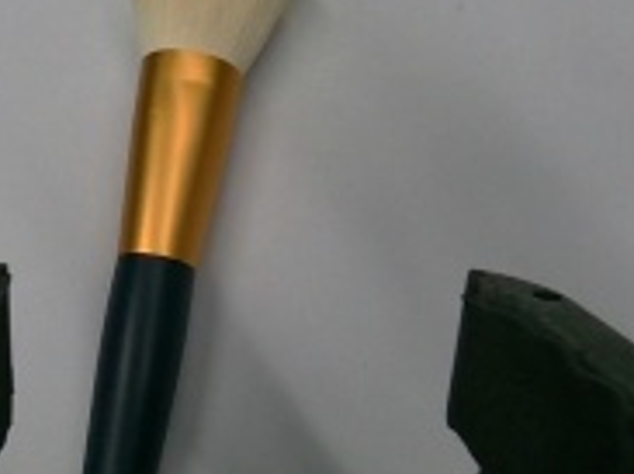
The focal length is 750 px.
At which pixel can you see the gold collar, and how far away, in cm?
(178,157), 15.4 cm

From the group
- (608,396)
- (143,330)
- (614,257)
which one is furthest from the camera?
(614,257)

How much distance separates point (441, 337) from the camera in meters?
0.16

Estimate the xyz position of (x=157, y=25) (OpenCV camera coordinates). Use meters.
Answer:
(-0.035, -0.046, 0.162)

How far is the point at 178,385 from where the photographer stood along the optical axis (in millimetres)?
156

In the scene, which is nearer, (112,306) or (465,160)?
(112,306)

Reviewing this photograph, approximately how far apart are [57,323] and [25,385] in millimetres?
15

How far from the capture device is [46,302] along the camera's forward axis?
0.16 metres

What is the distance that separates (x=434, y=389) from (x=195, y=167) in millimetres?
67

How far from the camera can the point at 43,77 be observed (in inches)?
6.83

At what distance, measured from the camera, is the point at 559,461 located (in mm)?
84

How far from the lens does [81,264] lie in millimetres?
162

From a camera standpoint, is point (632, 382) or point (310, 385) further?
point (310, 385)

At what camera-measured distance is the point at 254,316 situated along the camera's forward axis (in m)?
0.16

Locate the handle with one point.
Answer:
(126, 430)

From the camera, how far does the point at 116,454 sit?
140mm

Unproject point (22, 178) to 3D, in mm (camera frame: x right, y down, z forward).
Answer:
(-68, -14, 166)

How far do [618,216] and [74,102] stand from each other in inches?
4.82
